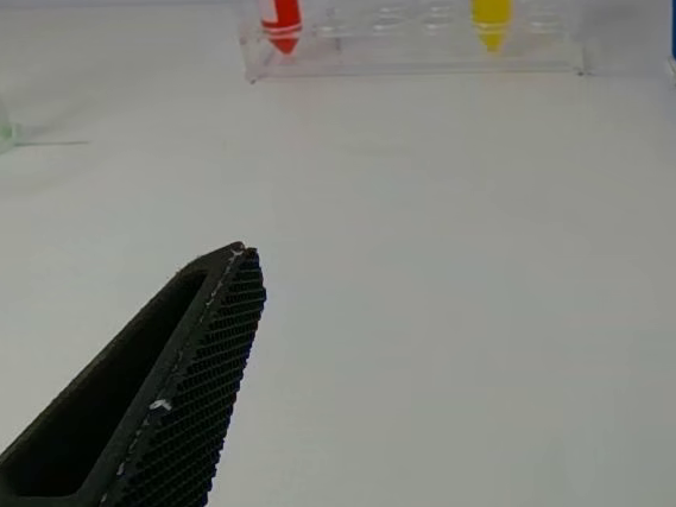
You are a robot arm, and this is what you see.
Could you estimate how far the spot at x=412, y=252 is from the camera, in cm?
37.7 cm
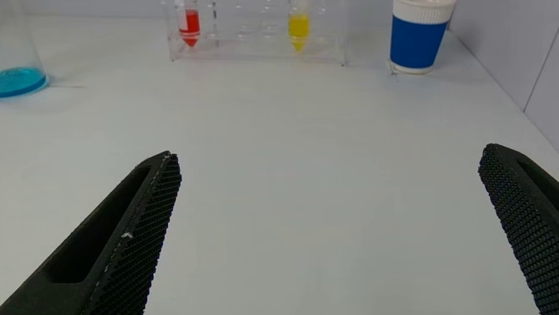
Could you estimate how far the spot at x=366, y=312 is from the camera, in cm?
24.0 cm
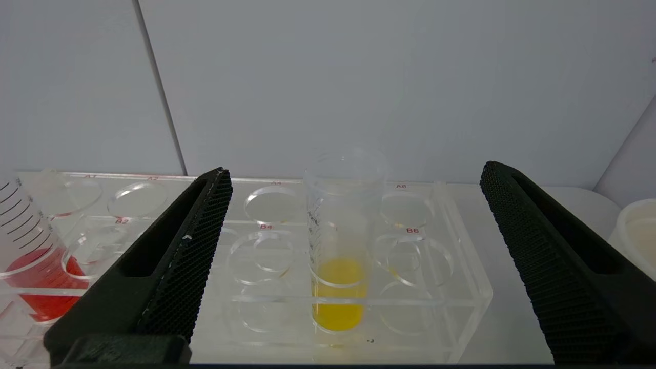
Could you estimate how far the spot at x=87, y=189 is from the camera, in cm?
19.5 cm
